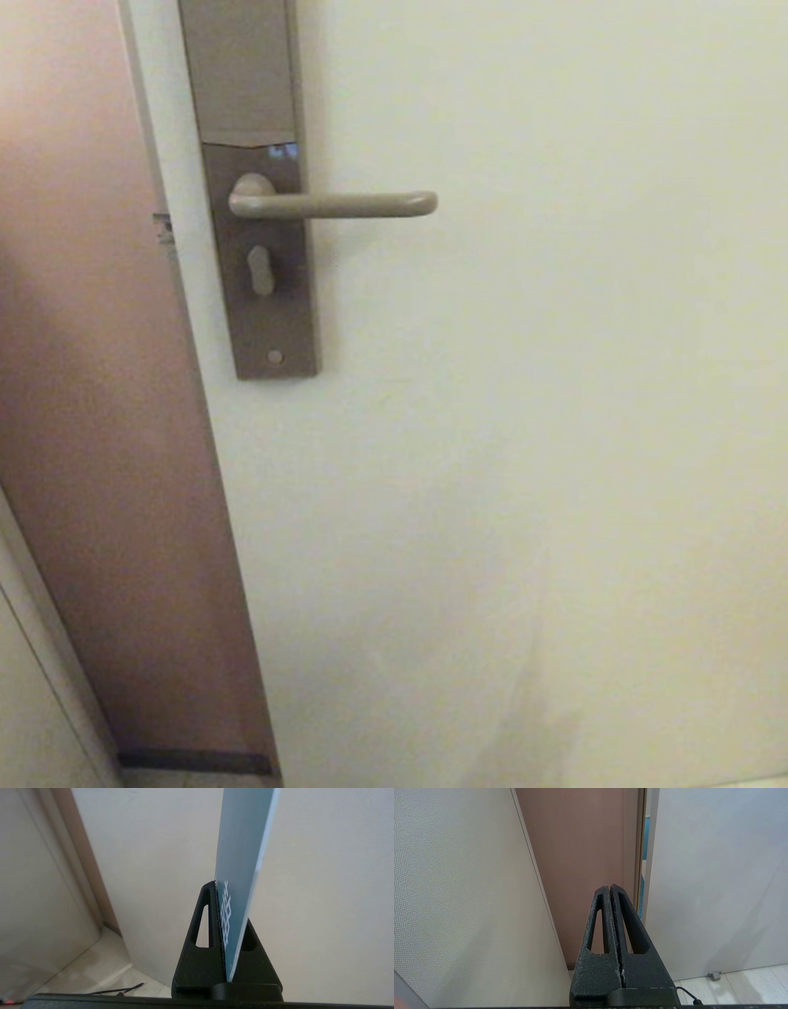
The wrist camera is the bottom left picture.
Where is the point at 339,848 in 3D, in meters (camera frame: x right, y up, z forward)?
(0.192, 0.068, 0.264)

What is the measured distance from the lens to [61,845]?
0.77m

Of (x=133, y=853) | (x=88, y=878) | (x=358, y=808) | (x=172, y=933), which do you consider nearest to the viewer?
(x=358, y=808)

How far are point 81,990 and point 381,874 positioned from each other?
1104mm

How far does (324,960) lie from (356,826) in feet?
0.90

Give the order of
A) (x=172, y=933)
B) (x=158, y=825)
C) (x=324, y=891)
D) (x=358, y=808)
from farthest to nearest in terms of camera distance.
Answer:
(x=172, y=933)
(x=158, y=825)
(x=324, y=891)
(x=358, y=808)

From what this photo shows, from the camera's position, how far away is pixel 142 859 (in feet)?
1.52

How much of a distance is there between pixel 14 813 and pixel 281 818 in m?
0.78

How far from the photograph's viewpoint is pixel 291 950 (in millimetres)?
426

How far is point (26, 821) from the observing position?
643mm

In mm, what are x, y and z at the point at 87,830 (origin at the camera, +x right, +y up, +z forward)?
(-277, 174, 495)

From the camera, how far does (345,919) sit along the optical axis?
32.2cm

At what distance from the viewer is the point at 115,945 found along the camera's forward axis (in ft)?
3.46

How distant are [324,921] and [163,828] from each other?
1.109 feet

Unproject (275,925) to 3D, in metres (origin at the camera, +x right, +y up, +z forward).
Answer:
(0.159, -0.054, 0.402)

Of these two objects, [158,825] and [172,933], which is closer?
[158,825]

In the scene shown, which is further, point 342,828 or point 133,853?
point 133,853

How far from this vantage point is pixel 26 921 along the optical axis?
749 mm

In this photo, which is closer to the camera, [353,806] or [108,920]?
[353,806]

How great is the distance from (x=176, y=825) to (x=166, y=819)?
2.3 cm

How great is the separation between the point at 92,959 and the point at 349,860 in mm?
1110

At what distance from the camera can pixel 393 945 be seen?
310 mm

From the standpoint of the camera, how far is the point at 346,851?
26.2 cm
